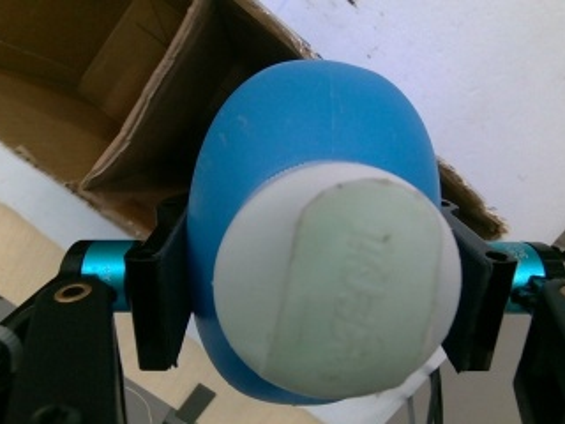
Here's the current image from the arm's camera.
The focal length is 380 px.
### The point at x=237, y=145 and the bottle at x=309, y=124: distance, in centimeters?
1.6cm.

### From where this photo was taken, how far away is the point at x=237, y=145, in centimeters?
8.1cm.

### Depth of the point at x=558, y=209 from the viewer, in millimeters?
324mm.

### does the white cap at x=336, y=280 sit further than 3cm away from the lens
Yep.

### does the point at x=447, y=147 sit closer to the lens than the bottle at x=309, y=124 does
Nope.

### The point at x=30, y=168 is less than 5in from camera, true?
Nope.

